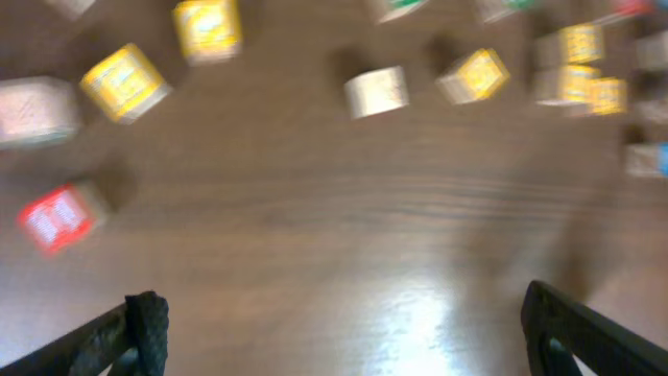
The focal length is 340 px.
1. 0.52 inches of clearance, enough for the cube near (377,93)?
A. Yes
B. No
B
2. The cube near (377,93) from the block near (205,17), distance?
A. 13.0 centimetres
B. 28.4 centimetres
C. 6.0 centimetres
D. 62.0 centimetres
A
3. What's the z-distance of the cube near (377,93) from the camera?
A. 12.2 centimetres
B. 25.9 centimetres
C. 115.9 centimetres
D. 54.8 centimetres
B
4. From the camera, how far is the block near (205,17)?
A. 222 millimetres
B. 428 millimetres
A
